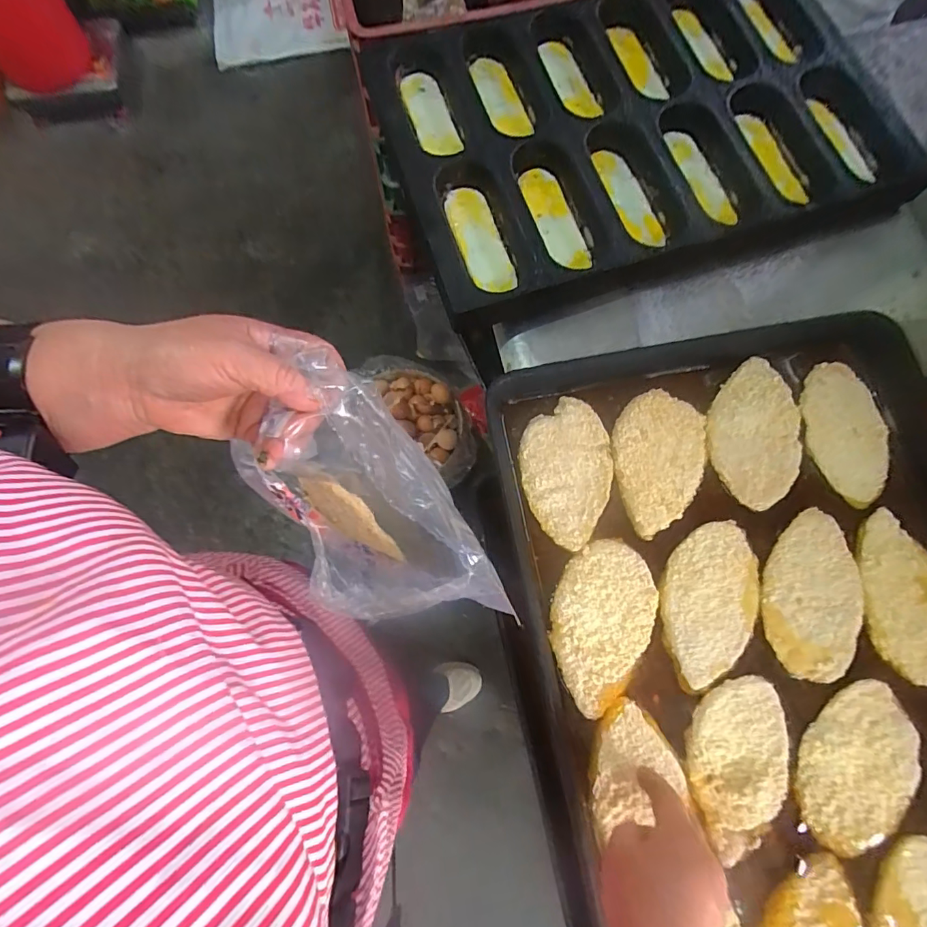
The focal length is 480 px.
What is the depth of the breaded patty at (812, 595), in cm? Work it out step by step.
Edge pixels: (814, 508), (814, 683)
Actual size ≈ 15.6 cm
Apparent size = 683 - 508 = 175 px
Depth = focal length × actual size / apparent size = 480 × 15.6 / 175 = 42.8 cm
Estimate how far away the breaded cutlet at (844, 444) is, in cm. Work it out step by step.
Edge pixels: (815, 366), (876, 500)
Actual size ≈ 14.3 cm
Apparent size = √((876 - 815)² + (500 - 366)²) = 147 px
Depth = focal length × actual size / apparent size = 480 × 14.3 / 147 = 46.7 cm
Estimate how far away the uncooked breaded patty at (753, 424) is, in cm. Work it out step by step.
Edge pixels: (750, 357), (760, 511)
Actual size ≈ 15.0 cm
Apparent size = √((760 - 750)² + (511 - 357)²) = 154 px
Depth = focal length × actual size / apparent size = 480 × 15.0 / 154 = 46.8 cm
